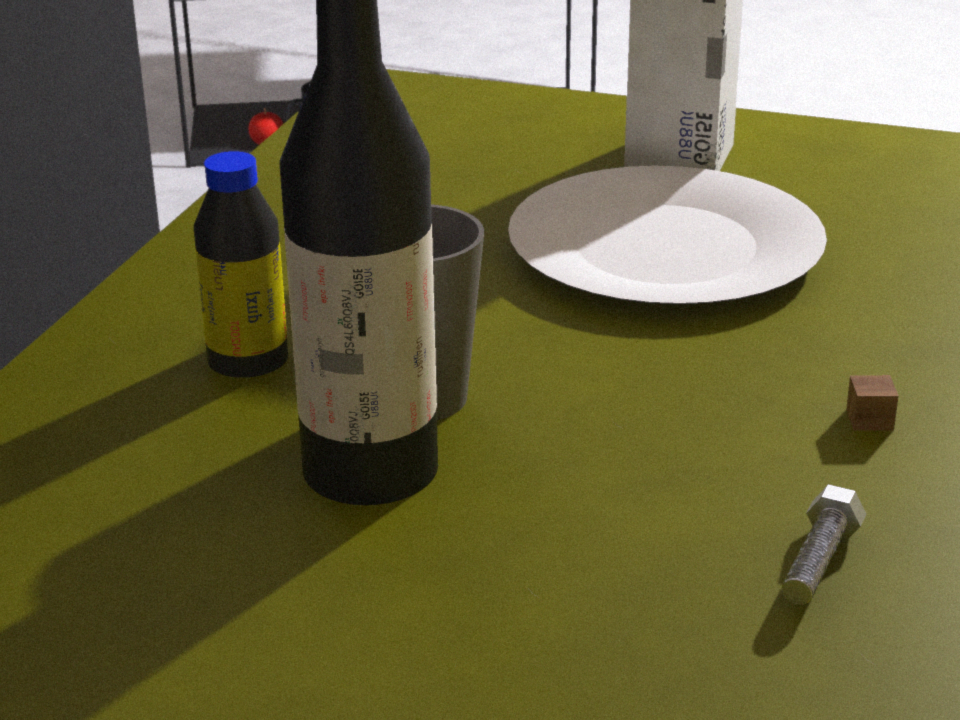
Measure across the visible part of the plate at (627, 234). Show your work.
True span ≈ 21.8 cm
Endpoints: (509, 234), (825, 234)
Apparent span = 825 − 509 = 316 px
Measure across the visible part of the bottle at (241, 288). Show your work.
True span ≈ 13.8 cm
Endpoints: (228, 152), (250, 376)
Apparent span = √((250 − 228)² + (376 − 152)²) = 225 px
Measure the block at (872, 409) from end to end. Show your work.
True span ≈ 3.2 cm
Endpoints: (872, 375), (872, 430)
Apparent span = 430 − 375 = 55 px
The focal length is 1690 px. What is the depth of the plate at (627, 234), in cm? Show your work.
Distance = focal length × true span / apparent span = 1690 × 21.8 / 316 = 116.6 cm
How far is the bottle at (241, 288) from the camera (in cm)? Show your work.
Distance = focal length × true span / apparent span = 1690 × 13.8 / 225 = 103.7 cm
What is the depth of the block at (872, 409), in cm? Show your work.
Distance = focal length × true span / apparent span = 1690 × 3.2 / 55 = 98.3 cm
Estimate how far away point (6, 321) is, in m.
1.445
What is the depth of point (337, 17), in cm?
80.3
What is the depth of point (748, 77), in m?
3.249
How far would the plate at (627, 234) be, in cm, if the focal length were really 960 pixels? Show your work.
Distance = focal length × true span / apparent span = 960 × 21.8 / 316 = 66.2 cm
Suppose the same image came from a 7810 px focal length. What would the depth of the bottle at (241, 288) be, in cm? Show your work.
Distance = focal length × true span / apparent span = 7810 × 13.8 / 225 = 479.0 cm
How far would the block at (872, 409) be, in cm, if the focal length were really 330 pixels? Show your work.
Distance = focal length × true span / apparent span = 330 × 3.2 / 55 = 19.2 cm
